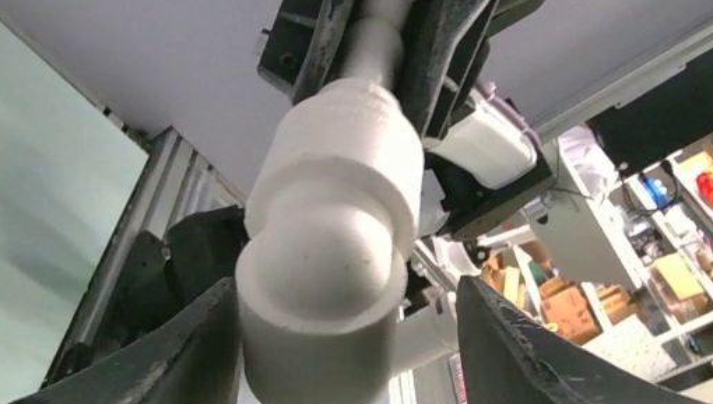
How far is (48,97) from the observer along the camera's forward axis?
0.65 metres

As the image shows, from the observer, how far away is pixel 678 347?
4.07 meters

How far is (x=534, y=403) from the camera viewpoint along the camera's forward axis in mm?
81

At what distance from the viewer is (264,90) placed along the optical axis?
797mm

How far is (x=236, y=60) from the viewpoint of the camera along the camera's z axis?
77.0 centimetres

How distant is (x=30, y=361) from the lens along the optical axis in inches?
18.47

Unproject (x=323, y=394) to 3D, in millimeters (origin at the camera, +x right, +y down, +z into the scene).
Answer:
(-7, 40, 122)

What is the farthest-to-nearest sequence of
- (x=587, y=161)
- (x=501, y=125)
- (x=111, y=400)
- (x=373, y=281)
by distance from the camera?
(x=587, y=161)
(x=501, y=125)
(x=373, y=281)
(x=111, y=400)

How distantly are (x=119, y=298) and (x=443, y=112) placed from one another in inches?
17.12

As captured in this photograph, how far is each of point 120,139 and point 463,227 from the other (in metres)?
0.42

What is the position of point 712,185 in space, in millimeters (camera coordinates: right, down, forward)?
(2624, -123, 4393)

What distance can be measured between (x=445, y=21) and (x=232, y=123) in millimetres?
663

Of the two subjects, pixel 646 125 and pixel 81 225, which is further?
pixel 646 125

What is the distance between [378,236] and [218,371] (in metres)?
0.04

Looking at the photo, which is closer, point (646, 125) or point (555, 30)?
point (555, 30)

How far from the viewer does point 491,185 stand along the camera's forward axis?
555mm

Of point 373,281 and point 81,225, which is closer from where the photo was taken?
point 373,281

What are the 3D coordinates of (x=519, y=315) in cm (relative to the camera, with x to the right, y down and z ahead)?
(3.1, 2.1, 11.3)

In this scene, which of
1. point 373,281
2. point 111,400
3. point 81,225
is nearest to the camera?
point 111,400

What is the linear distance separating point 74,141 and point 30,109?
2.12 inches

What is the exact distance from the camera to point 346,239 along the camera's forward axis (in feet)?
0.37

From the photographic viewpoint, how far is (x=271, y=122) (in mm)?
824

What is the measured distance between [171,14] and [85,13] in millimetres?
101
